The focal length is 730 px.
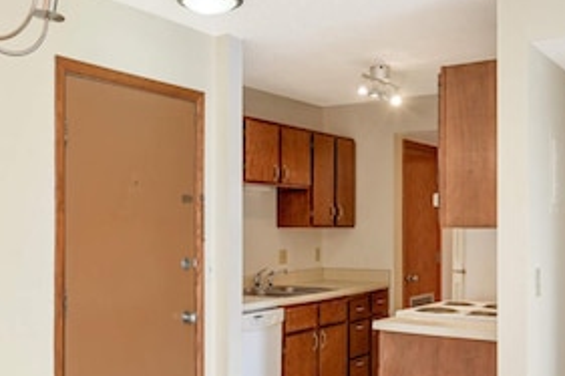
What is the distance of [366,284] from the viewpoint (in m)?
6.27

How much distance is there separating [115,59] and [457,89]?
1.70 metres

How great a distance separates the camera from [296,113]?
20.5ft

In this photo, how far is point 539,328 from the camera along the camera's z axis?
10.9 ft

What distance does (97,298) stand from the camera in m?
3.35

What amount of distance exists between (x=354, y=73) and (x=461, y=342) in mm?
2258

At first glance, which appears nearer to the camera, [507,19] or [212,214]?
[507,19]

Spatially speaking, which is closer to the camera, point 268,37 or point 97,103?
point 97,103

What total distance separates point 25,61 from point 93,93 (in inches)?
16.1

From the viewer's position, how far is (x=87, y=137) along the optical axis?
331cm

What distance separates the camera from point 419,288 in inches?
265

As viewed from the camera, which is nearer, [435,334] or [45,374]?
[45,374]

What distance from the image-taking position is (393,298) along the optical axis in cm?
624

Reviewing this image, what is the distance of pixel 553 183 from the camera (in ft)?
11.8

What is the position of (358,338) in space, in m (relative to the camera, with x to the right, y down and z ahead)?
(0.59, 1.19, 5.79)

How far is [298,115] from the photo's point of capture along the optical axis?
6281 millimetres

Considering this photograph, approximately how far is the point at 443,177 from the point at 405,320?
75 cm

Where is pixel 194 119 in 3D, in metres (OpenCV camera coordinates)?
(-0.49, -0.37, 3.98)

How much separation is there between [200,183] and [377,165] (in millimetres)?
2713

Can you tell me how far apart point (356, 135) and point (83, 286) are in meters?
3.70

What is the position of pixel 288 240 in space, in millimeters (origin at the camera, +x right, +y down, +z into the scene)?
(39, 438, 6084)
